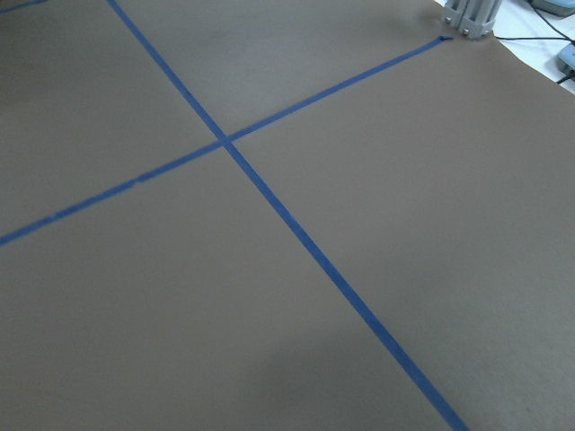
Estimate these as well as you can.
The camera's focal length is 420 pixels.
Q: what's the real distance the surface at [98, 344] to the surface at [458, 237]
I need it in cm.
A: Around 32.7 centimeters.
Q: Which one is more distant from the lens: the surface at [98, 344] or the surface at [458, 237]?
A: The surface at [458, 237] is the more distant one.
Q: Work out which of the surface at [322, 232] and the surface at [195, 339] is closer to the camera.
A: The closer one is the surface at [195, 339].
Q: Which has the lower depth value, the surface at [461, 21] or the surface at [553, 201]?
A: It's the surface at [553, 201].
